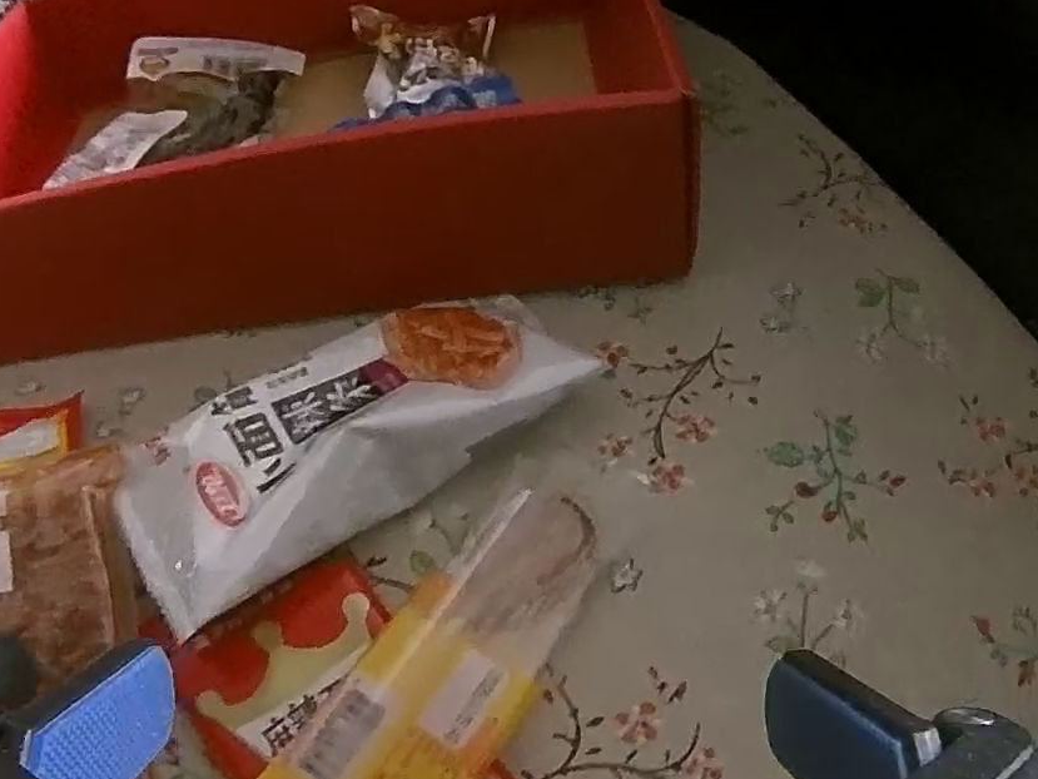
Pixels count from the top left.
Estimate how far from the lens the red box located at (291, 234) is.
About 10.7 inches from the camera.
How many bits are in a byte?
Eight bits
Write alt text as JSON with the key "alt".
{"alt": "Packaged items on a floral tablecloth next to an open red box, seen from above a gripper"}
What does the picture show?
Several packaged items lie on a floral-patterned surface beside an open red box with more packets inside, with two gripper fingers at the bottom edge.
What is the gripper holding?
The gripper is open and isn't holding anything.
